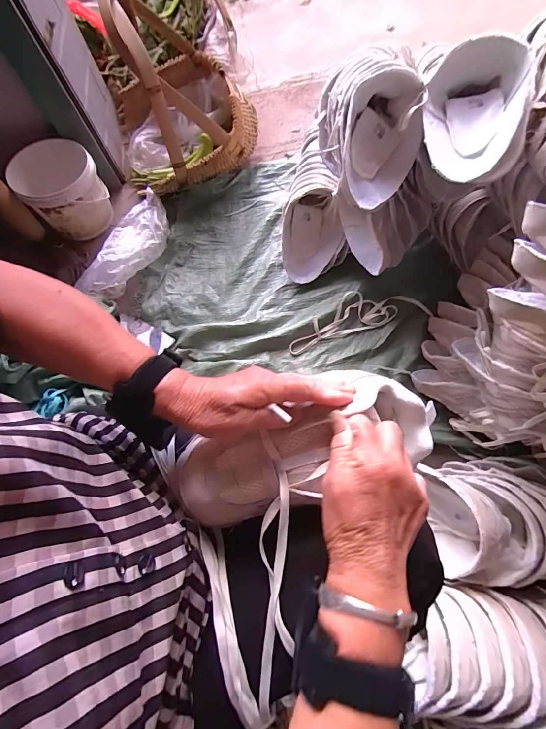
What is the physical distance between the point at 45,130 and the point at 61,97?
4.46 inches

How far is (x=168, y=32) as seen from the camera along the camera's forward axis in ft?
2.641

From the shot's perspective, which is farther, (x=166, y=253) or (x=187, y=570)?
(x=166, y=253)

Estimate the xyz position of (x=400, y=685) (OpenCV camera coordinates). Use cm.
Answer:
(7.6, 18.8, 22.0)

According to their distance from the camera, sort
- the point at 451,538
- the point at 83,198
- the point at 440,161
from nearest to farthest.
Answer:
the point at 440,161 < the point at 451,538 < the point at 83,198

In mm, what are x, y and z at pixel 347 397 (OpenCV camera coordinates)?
(68, 28, 312)

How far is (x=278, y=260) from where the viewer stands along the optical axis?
0.877m

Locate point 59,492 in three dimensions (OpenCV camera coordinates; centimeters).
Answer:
(-12.7, 7.5, 20.9)

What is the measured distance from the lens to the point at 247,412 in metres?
0.288

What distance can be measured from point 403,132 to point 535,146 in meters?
0.202

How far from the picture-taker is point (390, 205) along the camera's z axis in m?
0.700

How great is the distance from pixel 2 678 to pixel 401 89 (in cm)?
80.7

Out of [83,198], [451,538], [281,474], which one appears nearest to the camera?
[281,474]

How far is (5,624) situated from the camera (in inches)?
6.90

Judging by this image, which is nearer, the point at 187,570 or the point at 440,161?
the point at 187,570

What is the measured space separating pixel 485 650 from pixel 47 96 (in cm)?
127.6

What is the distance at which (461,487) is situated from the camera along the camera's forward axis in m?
0.565

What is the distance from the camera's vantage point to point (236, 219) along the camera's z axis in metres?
0.932

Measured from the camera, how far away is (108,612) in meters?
0.216

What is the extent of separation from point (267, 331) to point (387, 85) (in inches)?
20.43

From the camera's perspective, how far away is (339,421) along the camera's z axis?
0.990 feet

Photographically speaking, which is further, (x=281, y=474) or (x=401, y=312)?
(x=401, y=312)

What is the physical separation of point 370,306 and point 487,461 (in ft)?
1.303
